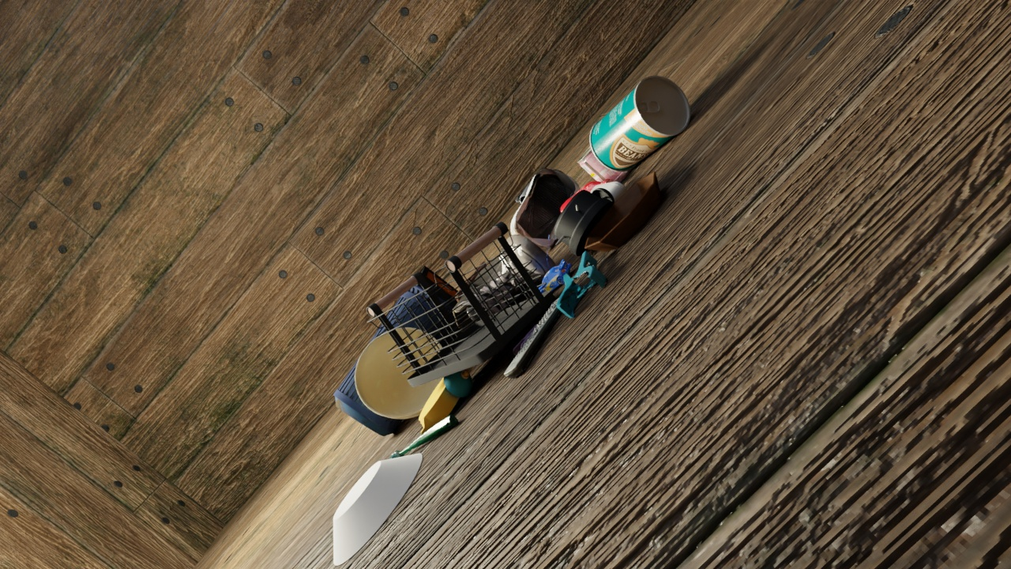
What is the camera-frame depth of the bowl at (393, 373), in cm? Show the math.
Edge pixels: (397, 328), (397, 419)
True span across the line of sight ≈ 14.9 cm
Span in the image = 419 − 328 = 91 px
Focal length ≈ 720 px
Depth = focal length × true span ÷ span in the image = 720 × 14.9 ÷ 91 = 117.9 cm
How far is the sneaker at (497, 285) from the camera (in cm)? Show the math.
Edge pixels: (454, 313), (549, 256)
True span across the line of sight ≈ 17.5 cm
Span in the image = √((549 − 454)² + (313 − 256)²) = 111 px
Depth = focal length × true span ÷ span in the image = 720 × 17.5 ÷ 111 = 113.5 cm
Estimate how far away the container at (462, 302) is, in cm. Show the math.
Edge pixels: (391, 352), (535, 267)
True span across the line of sight ≈ 23.3 cm
Span in the image = √((535 − 391)² + (352 − 267)²) = 167 px
Depth = focal length × true span ÷ span in the image = 720 × 23.3 ÷ 167 = 100.5 cm
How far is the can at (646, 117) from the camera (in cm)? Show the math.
Edge pixels: (601, 162), (680, 88)
True span across the line of sight ≈ 17.5 cm
Span in the image = √((680 − 601)² + (162 − 88)²) = 108 px
Depth = focal length × true span ÷ span in the image = 720 × 17.5 ÷ 108 = 116.7 cm
